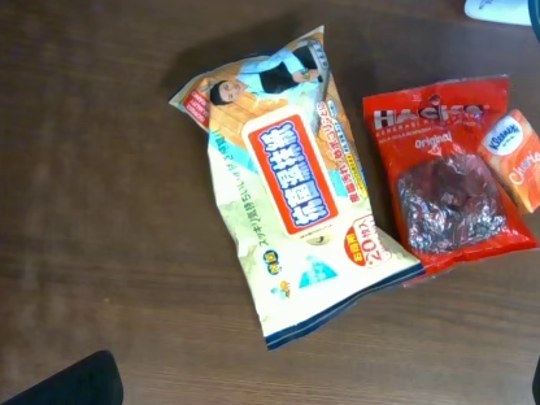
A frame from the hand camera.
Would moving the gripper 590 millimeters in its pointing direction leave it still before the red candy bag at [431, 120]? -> no
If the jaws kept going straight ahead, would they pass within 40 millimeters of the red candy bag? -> no
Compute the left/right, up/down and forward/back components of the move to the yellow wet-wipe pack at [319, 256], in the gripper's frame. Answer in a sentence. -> Move 8 millimeters to the left, 96 millimeters down and 213 millimeters forward.
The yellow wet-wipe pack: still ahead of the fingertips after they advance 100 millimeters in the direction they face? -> yes
